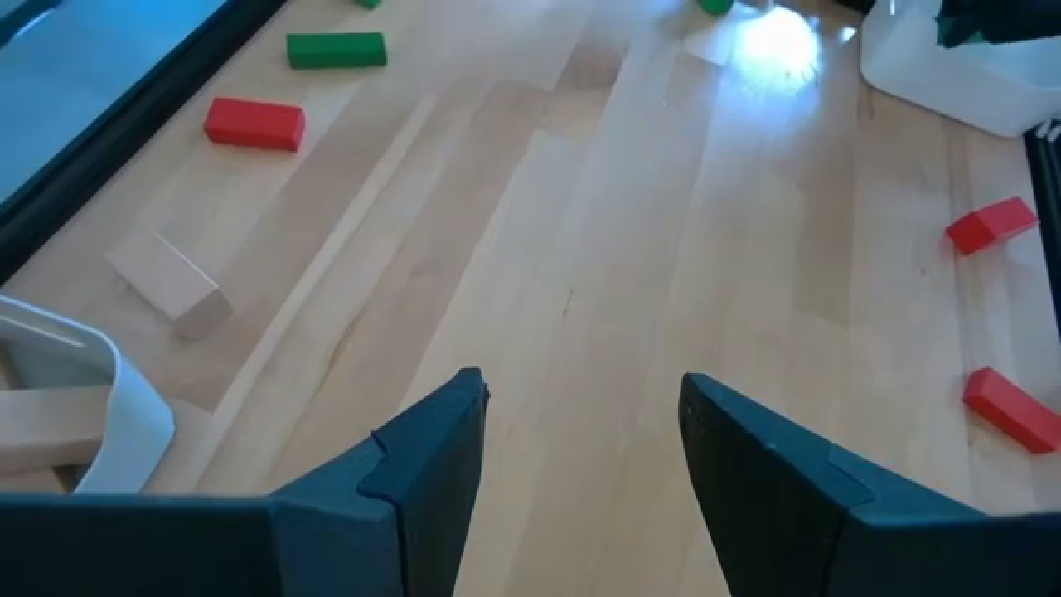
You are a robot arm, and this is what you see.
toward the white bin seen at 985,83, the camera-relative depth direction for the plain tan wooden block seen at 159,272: farther
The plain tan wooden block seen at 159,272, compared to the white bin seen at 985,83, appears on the left side in the image.
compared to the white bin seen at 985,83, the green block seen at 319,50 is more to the left in this shot.
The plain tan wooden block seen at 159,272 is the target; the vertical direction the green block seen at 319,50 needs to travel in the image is down.
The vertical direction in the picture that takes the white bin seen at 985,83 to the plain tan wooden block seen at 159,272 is down.
